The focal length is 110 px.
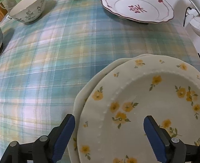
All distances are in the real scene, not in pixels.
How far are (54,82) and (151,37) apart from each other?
0.669ft

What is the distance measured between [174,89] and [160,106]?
0.027 metres

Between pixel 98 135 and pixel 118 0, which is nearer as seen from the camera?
pixel 98 135

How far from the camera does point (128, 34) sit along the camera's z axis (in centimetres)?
20.7

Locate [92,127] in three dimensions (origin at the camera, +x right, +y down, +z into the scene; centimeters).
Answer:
(-0.7, 4.2, 9.9)

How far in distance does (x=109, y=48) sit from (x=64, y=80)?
9.7cm

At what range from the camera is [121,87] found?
4.19 inches

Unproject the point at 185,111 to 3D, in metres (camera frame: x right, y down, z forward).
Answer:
(0.108, 0.038, 0.112)

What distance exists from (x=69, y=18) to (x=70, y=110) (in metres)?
0.217

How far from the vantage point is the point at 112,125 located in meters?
0.107

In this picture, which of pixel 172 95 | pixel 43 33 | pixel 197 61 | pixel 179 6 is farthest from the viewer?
pixel 179 6

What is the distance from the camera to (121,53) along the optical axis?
0.191 meters

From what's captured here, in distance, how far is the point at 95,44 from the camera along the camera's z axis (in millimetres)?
205

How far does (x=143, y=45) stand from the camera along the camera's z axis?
195 millimetres

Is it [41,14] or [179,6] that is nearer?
[41,14]

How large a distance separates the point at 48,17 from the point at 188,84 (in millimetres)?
351

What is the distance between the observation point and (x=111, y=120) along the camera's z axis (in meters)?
0.107

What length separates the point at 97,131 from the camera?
0.321ft

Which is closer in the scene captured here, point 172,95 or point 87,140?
point 87,140

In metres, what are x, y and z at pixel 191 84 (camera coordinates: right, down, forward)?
(0.110, 0.003, 0.106)

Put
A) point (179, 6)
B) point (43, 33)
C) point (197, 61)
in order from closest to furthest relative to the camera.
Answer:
point (197, 61) → point (43, 33) → point (179, 6)

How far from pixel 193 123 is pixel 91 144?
0.435 feet

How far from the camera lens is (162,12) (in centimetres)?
21.2
